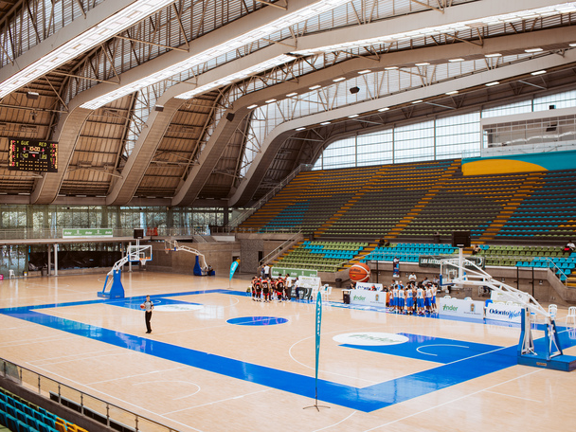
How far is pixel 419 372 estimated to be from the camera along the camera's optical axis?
1607 centimetres

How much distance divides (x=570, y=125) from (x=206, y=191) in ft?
110

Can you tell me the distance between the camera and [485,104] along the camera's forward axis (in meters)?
44.3

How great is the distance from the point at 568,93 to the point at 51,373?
38.2 meters

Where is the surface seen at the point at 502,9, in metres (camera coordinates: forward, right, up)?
(21.09, 8.05, 7.77)

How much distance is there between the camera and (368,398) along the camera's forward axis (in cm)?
1357

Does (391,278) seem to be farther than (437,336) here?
Yes

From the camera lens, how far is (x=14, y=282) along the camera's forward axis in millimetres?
42296

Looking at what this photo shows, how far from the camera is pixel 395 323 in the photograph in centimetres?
2458

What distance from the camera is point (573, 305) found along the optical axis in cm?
2859

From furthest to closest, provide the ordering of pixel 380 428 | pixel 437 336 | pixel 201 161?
pixel 201 161 → pixel 437 336 → pixel 380 428

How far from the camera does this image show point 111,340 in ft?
68.2

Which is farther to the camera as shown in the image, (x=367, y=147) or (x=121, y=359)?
(x=367, y=147)

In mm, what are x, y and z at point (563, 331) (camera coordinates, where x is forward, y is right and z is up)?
(22411, 10981, -4592)

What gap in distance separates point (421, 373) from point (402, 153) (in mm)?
37236

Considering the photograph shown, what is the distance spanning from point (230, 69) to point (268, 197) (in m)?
26.7

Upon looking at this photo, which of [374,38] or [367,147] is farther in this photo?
[367,147]

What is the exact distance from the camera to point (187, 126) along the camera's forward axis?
154 ft

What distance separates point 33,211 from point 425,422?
45146 millimetres

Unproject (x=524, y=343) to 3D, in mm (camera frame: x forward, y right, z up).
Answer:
(17404, 7321, -3946)

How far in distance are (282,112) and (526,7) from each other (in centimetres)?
3117

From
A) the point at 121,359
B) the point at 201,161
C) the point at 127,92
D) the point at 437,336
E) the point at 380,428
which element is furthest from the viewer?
the point at 201,161

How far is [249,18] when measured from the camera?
24.0m
